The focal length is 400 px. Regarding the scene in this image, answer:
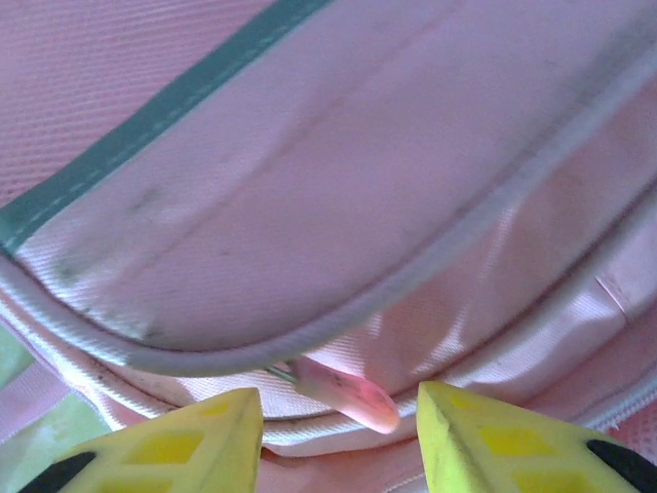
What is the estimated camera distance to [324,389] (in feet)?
0.303

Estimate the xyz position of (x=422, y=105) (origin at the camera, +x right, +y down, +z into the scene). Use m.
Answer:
(0.016, -0.026, 0.072)

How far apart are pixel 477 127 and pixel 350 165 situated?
0.93 inches

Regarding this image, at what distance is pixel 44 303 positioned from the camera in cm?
6.9

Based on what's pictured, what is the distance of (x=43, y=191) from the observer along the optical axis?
7.3cm

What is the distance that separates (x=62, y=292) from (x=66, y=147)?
2.7 cm

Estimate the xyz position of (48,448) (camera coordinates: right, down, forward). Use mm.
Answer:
(-131, 93, 183)

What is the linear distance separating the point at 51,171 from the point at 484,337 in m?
0.099

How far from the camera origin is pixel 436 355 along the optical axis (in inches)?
3.83

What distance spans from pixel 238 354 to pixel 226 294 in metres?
0.011

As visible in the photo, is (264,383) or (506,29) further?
(264,383)

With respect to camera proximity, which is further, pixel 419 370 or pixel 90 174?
pixel 419 370

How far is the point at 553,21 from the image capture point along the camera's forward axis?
0.234ft

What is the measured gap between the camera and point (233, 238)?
0.234ft

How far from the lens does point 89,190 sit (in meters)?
0.072

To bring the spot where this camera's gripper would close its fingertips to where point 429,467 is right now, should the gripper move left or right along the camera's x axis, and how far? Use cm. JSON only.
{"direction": "right", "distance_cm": 1.9}

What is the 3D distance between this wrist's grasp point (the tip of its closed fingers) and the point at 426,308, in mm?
30

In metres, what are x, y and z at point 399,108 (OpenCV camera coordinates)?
(0.012, -0.025, 0.072)

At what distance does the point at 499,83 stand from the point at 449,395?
6.1 centimetres

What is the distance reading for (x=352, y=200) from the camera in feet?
0.236

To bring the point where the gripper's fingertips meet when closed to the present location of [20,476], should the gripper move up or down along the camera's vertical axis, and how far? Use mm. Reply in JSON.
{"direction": "down", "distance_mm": 68}

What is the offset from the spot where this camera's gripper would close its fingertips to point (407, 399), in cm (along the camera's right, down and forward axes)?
(1.7, 0.1, 0.6)

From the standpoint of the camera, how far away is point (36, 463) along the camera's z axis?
18.2 centimetres

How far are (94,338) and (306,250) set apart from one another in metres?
0.039

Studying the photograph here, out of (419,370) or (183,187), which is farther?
(419,370)
